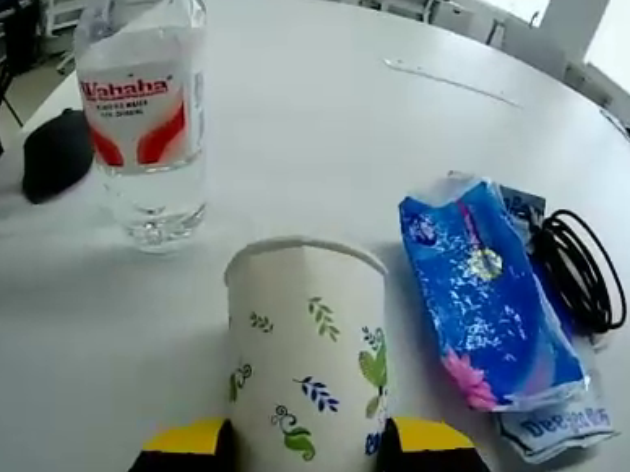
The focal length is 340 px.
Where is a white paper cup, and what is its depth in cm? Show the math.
Pixel: (307, 297)
Opposite edges: (230, 370), (386, 366)
Apparent size = √((386 - 230)² + (370 - 366)²) = 156 px
Real size ≈ 5.0 cm
Distance from the camera = focal length · real size / apparent size = 340 · 5.0 / 156 = 10.9 cm
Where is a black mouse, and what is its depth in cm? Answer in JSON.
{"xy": [59, 151], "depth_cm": 18.3}
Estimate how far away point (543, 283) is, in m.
0.20
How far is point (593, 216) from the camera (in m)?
0.31
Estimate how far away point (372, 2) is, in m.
2.55
